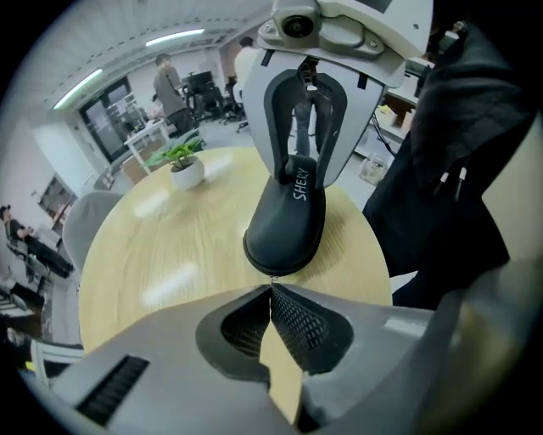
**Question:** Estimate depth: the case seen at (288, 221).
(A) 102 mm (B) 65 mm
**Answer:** A

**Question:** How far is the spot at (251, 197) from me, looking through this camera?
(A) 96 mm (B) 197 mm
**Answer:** B

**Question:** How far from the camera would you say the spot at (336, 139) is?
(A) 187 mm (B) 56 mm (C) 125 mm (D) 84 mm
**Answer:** D

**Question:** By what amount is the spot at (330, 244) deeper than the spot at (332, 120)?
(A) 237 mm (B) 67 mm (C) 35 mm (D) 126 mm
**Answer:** B

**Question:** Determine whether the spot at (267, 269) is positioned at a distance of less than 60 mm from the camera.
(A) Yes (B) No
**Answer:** B

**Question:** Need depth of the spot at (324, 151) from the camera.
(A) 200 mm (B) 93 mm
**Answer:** B

